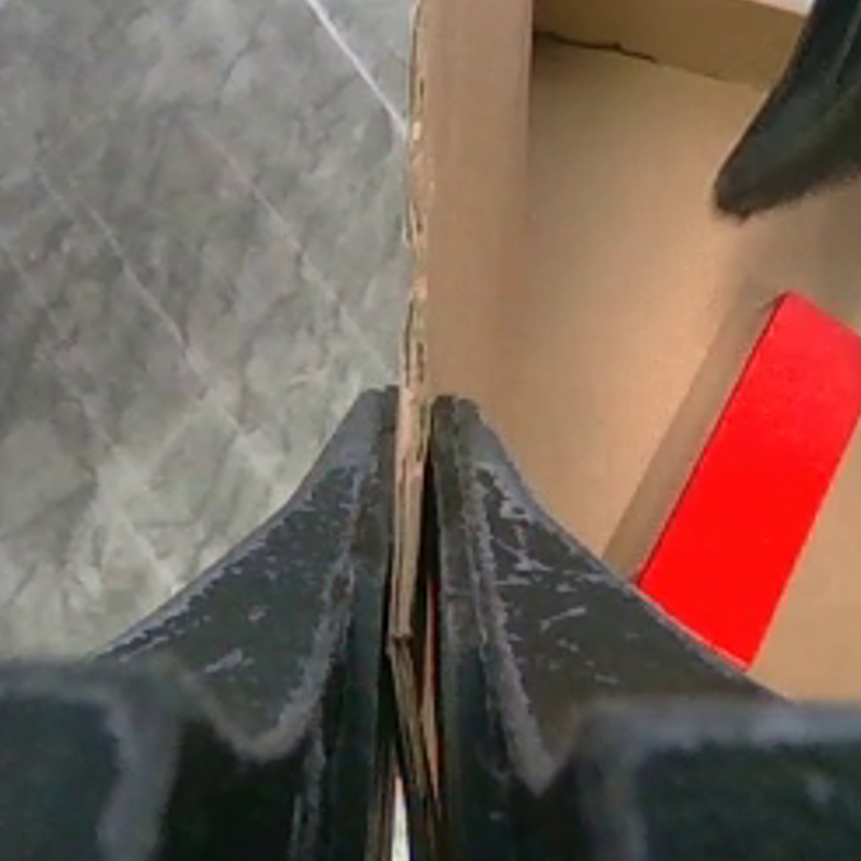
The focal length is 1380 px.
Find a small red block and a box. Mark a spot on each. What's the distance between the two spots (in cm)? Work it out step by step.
Small red block: at (736, 530), depth ≈ 28.7 cm
Box: at (589, 85), depth ≈ 34.2 cm
Offset across the image ≈ 10.3 cm
Depth offset = 34.2 - 28.7 = 5.5 cm
Distance = √(offset across the image² + depth offset²) = √(10.3² + 5.5²) = 11.7 cm
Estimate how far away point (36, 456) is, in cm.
26.6
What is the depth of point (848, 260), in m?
0.34
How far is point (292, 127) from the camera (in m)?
0.32
